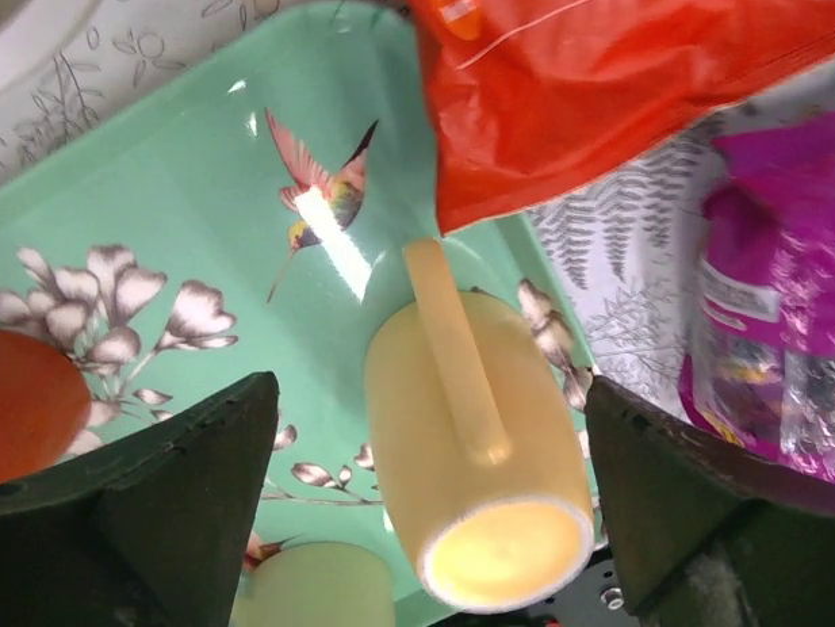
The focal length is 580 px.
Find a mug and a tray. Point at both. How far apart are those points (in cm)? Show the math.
Mug: at (478, 458), depth: about 17.6 cm
Tray: at (119, 255), depth: about 22.1 cm
Gap across the image: about 14.9 cm
Depth gap = 22.1 - 17.6 = 4.5 cm
Distance = sqrt(gap across the image^2 + depth gap^2) = sqrt(14.9^2 + 4.5^2) = 15.6 cm
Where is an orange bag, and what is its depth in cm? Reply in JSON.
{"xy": [578, 65], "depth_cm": 19.4}
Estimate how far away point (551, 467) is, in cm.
17.9
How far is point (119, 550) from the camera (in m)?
0.07
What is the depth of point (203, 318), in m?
0.24
